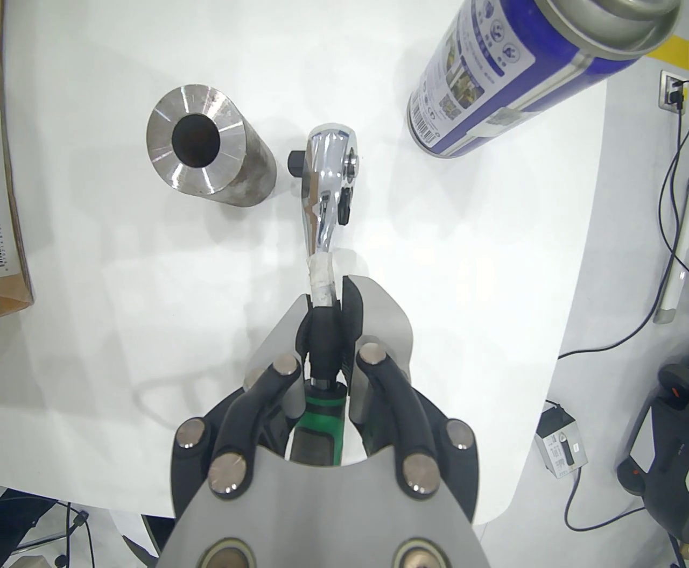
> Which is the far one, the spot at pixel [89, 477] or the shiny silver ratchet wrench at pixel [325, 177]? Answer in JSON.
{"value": "spot at pixel [89, 477]"}
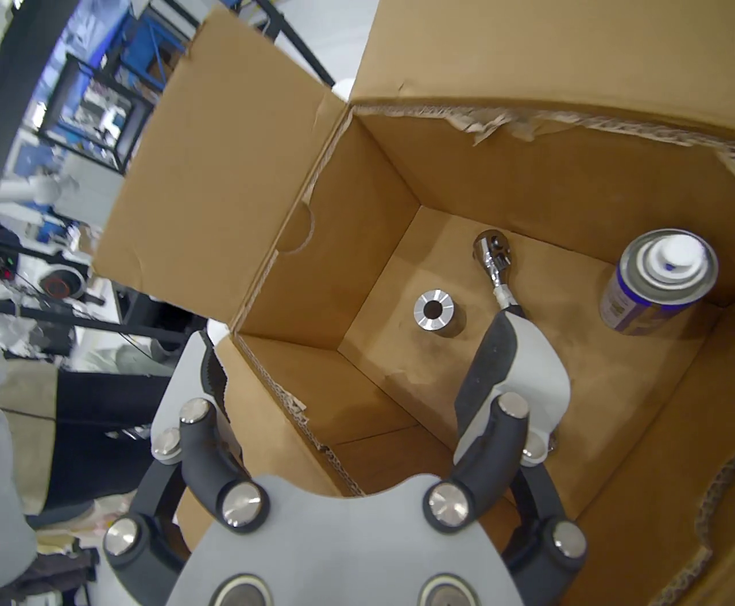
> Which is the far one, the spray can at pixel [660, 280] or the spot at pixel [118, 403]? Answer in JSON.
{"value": "spot at pixel [118, 403]"}
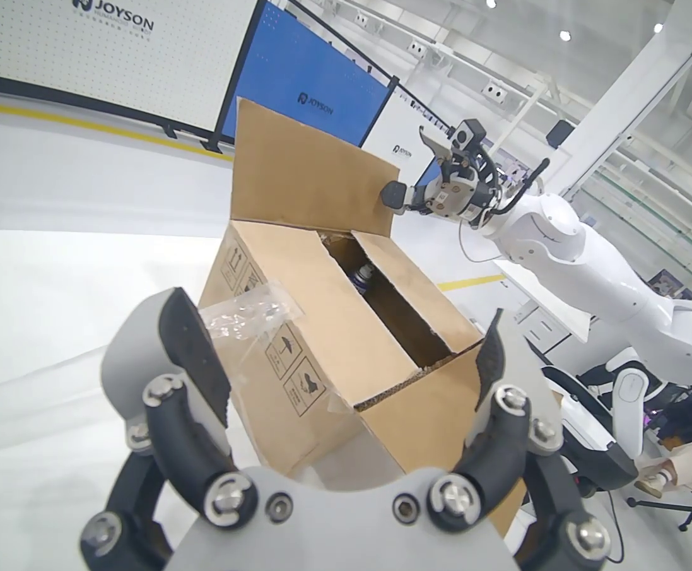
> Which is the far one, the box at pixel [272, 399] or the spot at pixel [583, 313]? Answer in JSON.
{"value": "spot at pixel [583, 313]"}
